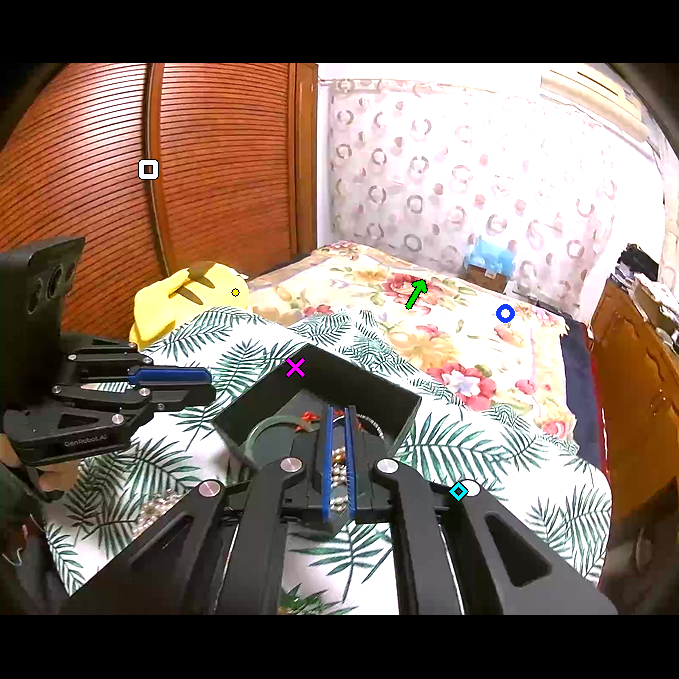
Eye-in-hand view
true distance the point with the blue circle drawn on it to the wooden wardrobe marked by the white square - 58 inches
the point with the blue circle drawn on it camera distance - 38 inches
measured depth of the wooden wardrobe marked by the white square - 20 inches
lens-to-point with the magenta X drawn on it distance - 10 inches
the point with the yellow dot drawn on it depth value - 28 inches
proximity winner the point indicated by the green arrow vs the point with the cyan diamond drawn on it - the point with the cyan diamond drawn on it
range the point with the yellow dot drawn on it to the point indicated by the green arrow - 33 inches
